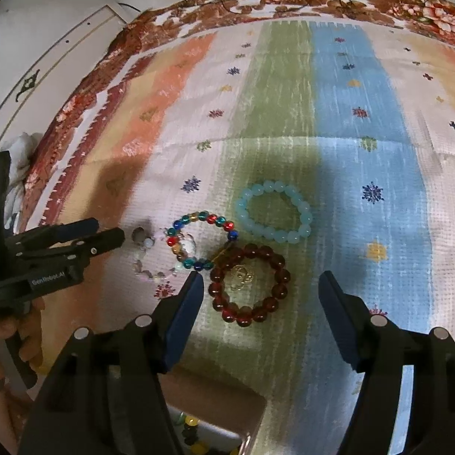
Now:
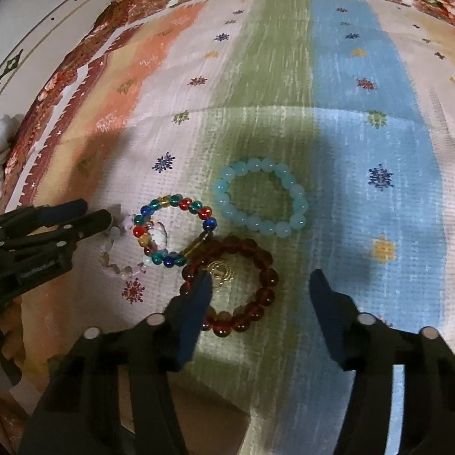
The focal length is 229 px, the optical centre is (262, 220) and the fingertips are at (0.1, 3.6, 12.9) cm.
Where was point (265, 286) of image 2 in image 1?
[279, 283]
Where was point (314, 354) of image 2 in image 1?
[322, 338]
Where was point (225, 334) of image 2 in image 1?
[246, 324]
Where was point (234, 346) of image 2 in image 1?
[253, 336]
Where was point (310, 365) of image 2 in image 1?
[319, 349]
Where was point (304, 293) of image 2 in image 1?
[312, 288]
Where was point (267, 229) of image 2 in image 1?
[280, 237]
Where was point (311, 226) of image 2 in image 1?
[315, 234]
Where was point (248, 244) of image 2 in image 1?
[265, 250]
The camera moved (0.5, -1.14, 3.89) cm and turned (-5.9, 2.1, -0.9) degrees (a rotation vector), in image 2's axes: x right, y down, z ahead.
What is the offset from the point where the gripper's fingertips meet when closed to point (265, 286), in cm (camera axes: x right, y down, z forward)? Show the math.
Same point in image 1: (279, 283)
Lens distortion: small
Without the rotation = (279, 283) rotated by (5.9, -2.1, 0.9) degrees = (270, 258)
Parallax in y = 258 − 286 = -28 px
Pixels from centre = 258 − 220 = 38 px
Depth = (focal length × move down − pixels from centre × move ahead) / parallax = (229 × (-1.14) − 38 × 3.89) / (-28) = (-261.06 − 147.82) / (-28) = -408.88 / (-28) = 14.6 cm
Right of the camera = (x − centre x) × depth / focal length = (265 − 262) × 14.6 / 229 = 0.2 cm
Down from the camera = (y − centre y) × depth / focal length = (286 − 220) × 14.6 / 229 = 4.2 cm
Offset = (right, down, depth) − fingertips = (0.2, 4.2, 14.6) − (0.1, 3.6, 12.9) = (0.1, 0.6, 1.7) cm
Between the fingers? maybe
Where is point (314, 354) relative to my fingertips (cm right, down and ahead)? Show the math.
Same point in image 1: (322, 338)
Lens distortion: large, but it has little effect on this depth
Without the rotation = (322, 338) rotated by (5.9, -2.1, 0.9) degrees = (309, 310)
Parallax in y = 310 − 354 = -44 px
Pixels from centre = 310 − 220 = 90 px
Depth = (focal length × move down − pixels from centre × move ahead) / parallax = (229 × (-1.14) − 90 × 3.89) / (-44) = (-261.06 − 350.1) / (-44) = -611.16 / (-44) = 13.9 cm
Right of the camera ≈ 3.7 cm
Down from the camera ≈ 9.5 cm
Offset = (right, down, depth) − fingertips = (3.7, 9.5, 13.9) − (0.1, 3.6, 12.9) = (3.6, 5.9, 1.0) cm
Between the fingers? no
